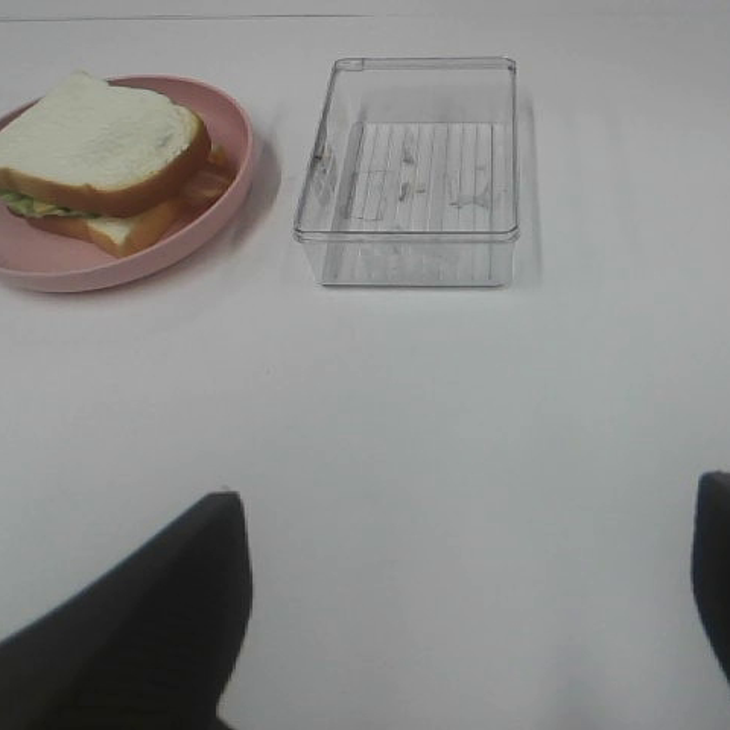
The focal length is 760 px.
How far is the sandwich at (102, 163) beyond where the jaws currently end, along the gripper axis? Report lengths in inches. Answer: 15.1
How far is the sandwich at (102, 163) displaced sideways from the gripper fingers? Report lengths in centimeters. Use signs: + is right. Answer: -21.2
